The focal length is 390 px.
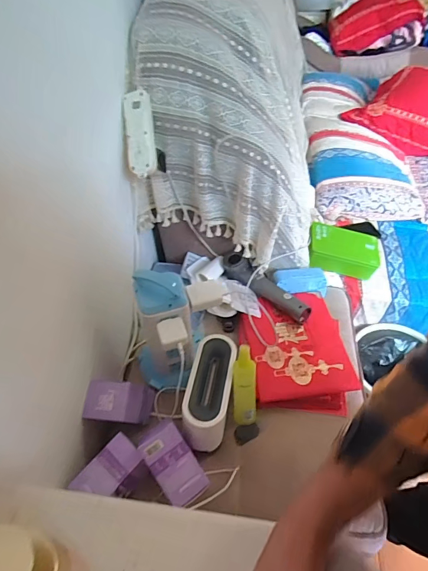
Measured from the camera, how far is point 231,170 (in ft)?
2.94

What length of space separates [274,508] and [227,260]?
61.6cm

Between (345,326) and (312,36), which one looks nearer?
(345,326)

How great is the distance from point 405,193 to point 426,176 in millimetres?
294

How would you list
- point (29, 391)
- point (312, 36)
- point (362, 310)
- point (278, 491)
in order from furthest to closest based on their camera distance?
point (312, 36)
point (362, 310)
point (29, 391)
point (278, 491)

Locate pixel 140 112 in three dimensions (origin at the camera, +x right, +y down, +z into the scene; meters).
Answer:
(-0.154, -0.363, 0.804)

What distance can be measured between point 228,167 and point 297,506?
2.390ft

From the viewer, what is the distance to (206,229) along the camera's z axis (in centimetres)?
100.1

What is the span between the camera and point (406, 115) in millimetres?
1573

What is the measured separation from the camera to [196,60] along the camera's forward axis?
78.6 centimetres

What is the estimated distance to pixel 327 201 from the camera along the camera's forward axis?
4.341ft

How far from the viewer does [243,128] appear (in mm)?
829

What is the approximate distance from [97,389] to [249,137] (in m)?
0.61

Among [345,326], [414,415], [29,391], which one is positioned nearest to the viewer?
[414,415]

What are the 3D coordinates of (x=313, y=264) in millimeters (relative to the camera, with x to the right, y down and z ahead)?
(291, -61, 1119)

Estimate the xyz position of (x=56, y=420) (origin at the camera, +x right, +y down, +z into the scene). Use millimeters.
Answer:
(-369, 316, 914)

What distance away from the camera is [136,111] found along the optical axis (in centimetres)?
80.5

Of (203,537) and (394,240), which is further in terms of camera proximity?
(394,240)

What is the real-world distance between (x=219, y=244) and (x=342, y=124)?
37.28 inches

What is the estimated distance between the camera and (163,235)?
1.13 meters

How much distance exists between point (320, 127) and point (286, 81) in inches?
26.30

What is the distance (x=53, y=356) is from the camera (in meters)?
0.96

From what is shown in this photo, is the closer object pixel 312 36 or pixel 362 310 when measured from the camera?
pixel 362 310
